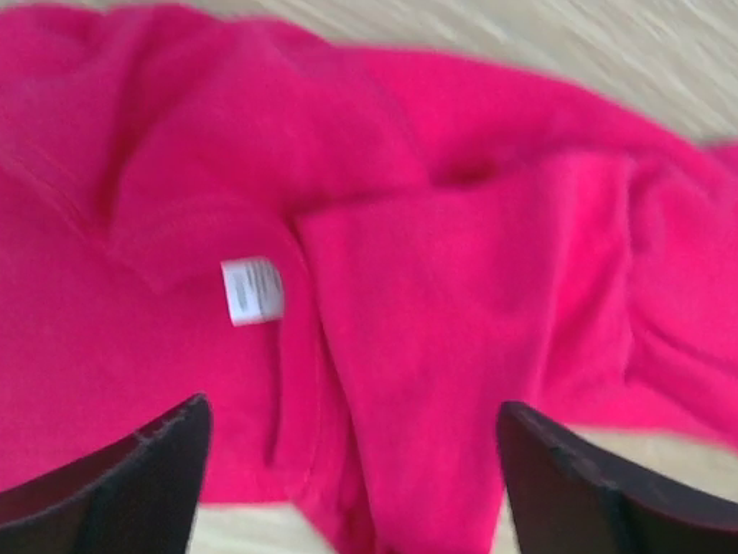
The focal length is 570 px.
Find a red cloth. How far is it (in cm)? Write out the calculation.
Location: (486, 237)
Edge pixels: (324, 534), (418, 52)
Apparent size = √((418 - 324)² + (534 - 52)²) = 491 px
Real size ≈ 21.4 cm
Distance from the camera = focal length × real size / apparent size = 570 × 21.4 / 491 = 24.8 cm
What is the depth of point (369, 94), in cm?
20.6
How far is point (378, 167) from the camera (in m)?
0.216
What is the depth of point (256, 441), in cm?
25.0
